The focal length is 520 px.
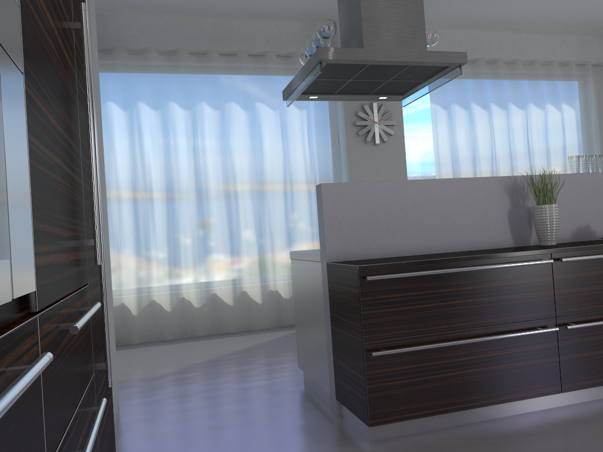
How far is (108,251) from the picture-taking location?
3.26 m

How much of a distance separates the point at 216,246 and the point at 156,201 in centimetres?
80

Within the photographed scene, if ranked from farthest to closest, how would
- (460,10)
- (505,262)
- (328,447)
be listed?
(460,10) → (505,262) → (328,447)

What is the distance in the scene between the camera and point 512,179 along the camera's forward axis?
3.28m

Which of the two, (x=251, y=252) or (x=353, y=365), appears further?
(x=251, y=252)

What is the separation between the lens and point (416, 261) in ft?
8.38

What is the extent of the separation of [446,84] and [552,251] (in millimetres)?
4217

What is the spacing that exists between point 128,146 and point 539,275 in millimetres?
4225

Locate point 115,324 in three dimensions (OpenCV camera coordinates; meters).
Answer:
(-1.93, 1.02, 5.40)

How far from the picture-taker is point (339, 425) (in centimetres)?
275

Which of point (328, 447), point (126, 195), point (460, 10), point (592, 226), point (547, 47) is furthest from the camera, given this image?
point (547, 47)

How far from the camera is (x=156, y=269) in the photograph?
5.52 metres

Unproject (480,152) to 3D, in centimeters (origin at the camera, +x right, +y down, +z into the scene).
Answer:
(229, -93, 666)

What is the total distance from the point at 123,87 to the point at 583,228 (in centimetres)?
447

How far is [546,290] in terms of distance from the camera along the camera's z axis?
108 inches

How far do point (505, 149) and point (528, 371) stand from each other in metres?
4.59

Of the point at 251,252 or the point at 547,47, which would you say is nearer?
the point at 251,252

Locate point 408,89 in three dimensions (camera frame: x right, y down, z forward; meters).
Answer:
(0.79, -1.01, 3.87)

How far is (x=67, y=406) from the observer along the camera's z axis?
1.24 metres

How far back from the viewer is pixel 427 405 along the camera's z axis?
2542 mm

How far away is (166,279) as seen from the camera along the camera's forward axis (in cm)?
550

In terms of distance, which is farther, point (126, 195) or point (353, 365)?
point (126, 195)

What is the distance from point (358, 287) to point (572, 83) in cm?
606
